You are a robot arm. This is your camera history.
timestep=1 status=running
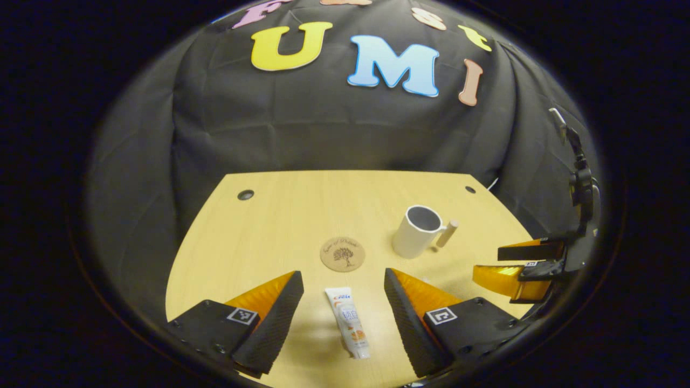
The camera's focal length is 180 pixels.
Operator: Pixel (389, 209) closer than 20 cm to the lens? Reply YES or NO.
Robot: NO
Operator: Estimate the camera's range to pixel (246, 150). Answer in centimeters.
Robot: 64.3 cm
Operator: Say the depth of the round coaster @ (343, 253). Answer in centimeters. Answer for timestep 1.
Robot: 34.7 cm
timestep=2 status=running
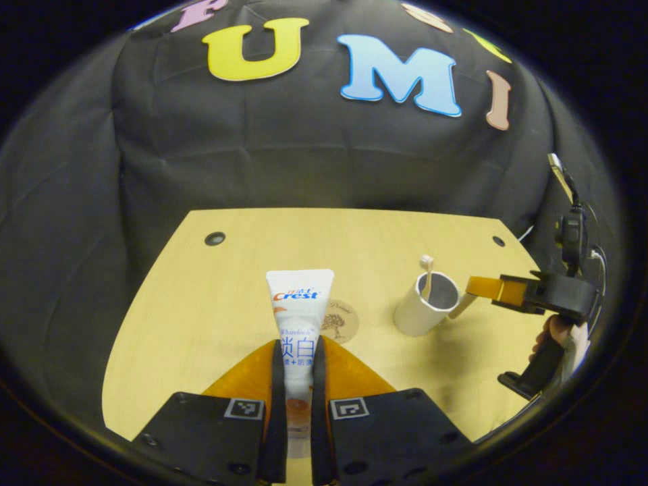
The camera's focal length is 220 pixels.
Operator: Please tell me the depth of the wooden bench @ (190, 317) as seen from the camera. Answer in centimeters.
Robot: 33.6 cm
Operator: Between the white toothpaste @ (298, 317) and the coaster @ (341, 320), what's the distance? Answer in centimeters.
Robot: 27.5 cm
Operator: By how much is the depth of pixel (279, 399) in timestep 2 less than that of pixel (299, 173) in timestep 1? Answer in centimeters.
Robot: 52.1 cm
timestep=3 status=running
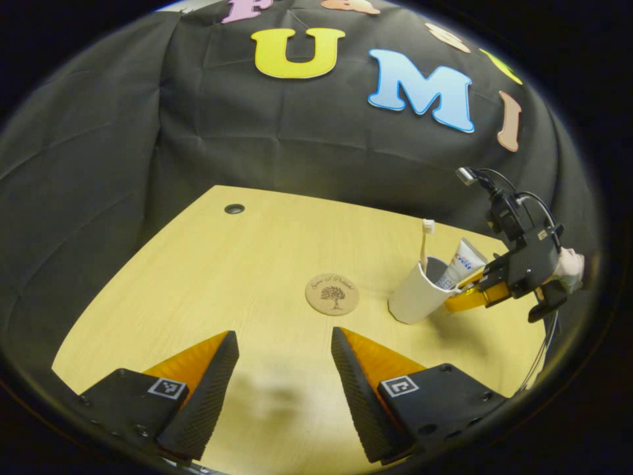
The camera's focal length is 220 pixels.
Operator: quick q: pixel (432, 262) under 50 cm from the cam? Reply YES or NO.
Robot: YES
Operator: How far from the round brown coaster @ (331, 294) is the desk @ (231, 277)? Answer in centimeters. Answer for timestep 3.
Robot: 19.4 cm
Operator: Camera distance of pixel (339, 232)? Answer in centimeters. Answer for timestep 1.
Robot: 39.6 cm
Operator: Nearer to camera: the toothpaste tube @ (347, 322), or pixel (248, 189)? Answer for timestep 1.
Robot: the toothpaste tube @ (347, 322)
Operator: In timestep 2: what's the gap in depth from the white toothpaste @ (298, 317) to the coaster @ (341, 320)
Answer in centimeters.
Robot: 24.8 cm
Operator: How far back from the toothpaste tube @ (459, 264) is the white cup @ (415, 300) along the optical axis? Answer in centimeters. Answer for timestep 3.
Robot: 5.8 cm
